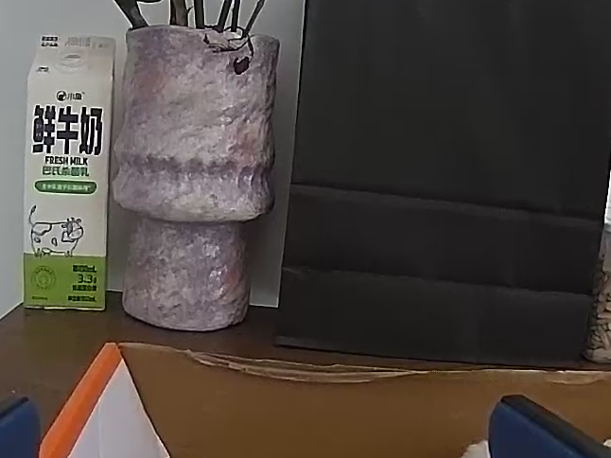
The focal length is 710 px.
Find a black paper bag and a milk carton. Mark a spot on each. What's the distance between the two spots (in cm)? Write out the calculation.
Black paper bag: pixel (458, 91), depth ≈ 52.3 cm
Milk carton: pixel (69, 74), depth ≈ 55.9 cm
Difference in the image plane ≈ 31.1 cm
Depth difference = 55.9 - 52.3 = 3.6 cm
Straight-line distance = √(difference in the image plane² + depth difference²) = √(31.1² + 3.6²) = 31.3 cm
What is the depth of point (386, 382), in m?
0.344
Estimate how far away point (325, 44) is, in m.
0.526
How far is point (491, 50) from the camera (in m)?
0.516
